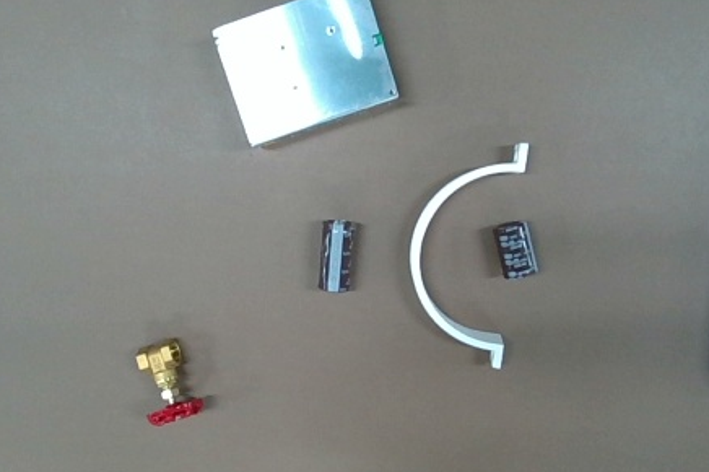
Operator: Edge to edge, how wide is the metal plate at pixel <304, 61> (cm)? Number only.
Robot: 13.2
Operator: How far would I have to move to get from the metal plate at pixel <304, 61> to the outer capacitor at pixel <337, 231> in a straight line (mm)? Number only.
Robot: 144
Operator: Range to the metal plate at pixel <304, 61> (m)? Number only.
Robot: 0.515
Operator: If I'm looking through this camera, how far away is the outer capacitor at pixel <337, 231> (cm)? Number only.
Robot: 54.8
